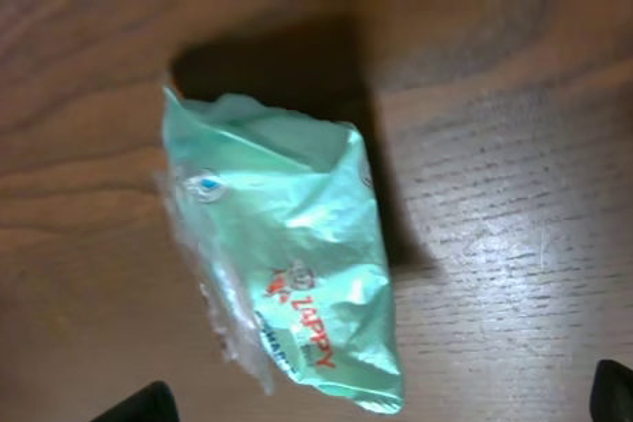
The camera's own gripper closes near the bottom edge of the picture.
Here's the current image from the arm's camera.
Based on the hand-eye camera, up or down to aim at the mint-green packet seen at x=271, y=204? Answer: Up.
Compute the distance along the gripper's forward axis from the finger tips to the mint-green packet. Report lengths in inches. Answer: Roughly 2.2 in.
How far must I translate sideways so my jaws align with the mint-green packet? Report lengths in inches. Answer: 1.2 in left.
